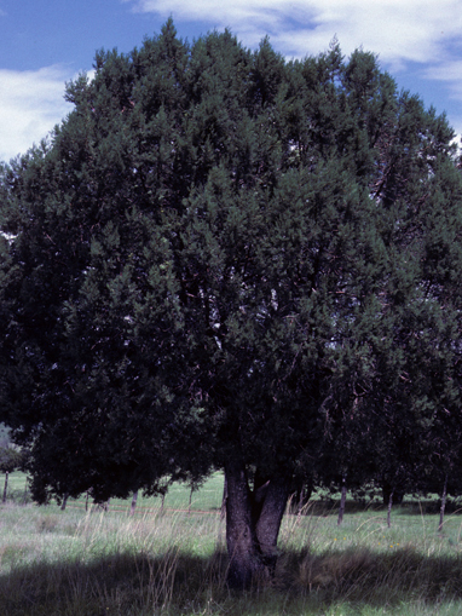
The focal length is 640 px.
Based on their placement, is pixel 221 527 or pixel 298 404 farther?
pixel 221 527

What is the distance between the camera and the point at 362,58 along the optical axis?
10214 millimetres

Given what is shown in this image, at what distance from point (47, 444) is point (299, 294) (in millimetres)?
4170

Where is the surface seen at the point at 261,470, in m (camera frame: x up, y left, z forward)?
(-2.35, -0.45, 9.17)

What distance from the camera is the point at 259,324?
8.48 metres

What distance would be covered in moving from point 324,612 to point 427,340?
3.89 metres

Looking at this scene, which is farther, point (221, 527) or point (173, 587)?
point (221, 527)

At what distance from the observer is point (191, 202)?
8594mm

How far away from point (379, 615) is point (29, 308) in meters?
6.44

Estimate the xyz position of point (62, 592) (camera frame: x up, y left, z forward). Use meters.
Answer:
(-4.42, 2.62, 9.83)

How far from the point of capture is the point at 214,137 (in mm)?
9280

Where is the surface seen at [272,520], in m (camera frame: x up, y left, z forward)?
(-3.38, -0.66, 9.99)

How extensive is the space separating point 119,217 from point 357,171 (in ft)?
11.9

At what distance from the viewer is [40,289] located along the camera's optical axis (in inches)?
377

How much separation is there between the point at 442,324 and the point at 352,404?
1.58m

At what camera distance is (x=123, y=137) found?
8845 millimetres

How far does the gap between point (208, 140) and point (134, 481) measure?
518 cm

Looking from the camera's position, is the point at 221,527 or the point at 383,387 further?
the point at 221,527

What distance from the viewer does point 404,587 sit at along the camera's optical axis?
9382mm

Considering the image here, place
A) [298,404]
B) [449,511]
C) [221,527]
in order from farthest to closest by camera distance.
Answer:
[449,511] → [221,527] → [298,404]

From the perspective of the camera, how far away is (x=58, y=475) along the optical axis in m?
9.71

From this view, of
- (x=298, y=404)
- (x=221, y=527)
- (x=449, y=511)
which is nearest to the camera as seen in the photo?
(x=298, y=404)

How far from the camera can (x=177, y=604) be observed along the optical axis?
28.6ft
